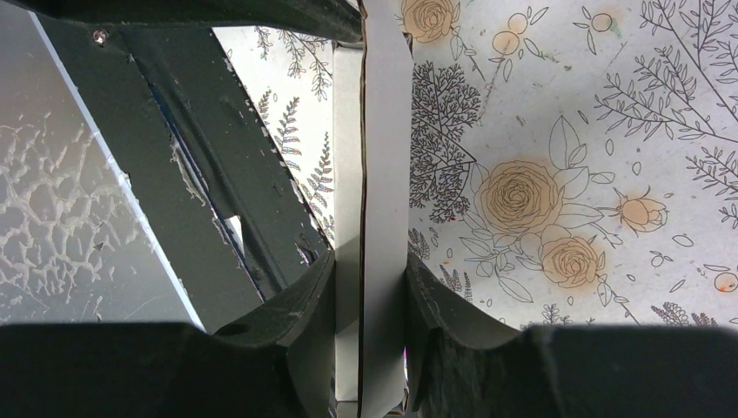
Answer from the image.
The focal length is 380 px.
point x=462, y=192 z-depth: 20.3 cm
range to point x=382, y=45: 11.1 cm
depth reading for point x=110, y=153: 27.7 cm
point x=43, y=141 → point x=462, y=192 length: 33.0 cm
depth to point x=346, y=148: 12.1 cm
